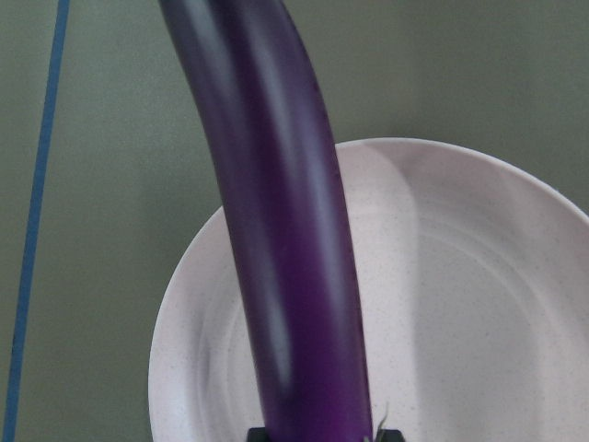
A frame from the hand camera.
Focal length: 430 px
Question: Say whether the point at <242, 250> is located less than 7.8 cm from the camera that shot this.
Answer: no

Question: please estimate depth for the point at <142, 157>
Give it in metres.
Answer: Maybe 0.279 m.

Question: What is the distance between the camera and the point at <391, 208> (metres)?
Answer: Around 0.221 m.

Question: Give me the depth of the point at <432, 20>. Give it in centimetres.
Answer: The camera is 23.9 cm from the point at <432, 20>.

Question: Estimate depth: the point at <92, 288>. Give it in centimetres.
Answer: It's about 27.5 cm away.

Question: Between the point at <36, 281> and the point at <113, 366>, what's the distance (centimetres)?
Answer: approx 8.4 cm

